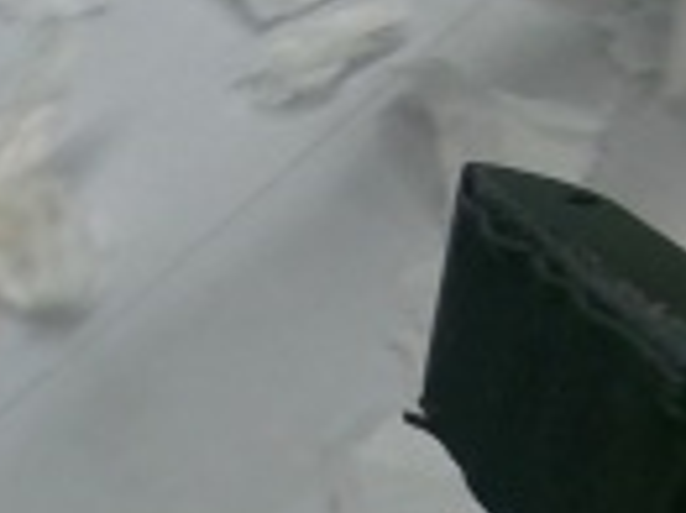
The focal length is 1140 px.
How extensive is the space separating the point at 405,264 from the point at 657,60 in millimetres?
78

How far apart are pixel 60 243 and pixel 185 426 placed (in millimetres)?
45

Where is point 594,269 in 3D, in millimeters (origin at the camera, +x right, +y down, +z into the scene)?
(19, 1, 98)

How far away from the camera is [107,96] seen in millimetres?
238

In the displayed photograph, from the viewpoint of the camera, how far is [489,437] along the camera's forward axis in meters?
0.109

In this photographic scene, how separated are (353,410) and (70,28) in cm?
10.7

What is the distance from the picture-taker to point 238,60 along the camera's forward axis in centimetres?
25.0

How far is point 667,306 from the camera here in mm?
93

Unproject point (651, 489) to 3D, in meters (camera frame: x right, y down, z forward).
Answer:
(0.021, 0.017, 0.089)

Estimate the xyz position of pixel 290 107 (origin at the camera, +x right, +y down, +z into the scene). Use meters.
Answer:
(-0.012, -0.031, 0.245)

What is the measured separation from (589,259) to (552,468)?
17 millimetres

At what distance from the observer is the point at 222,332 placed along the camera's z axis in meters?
0.211

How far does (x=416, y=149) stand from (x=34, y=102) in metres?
0.079

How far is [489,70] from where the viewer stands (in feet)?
0.849

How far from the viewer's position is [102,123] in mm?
234

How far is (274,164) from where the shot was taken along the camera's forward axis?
0.236 meters

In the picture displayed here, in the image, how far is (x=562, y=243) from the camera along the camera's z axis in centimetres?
10.1

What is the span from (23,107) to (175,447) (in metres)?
0.083
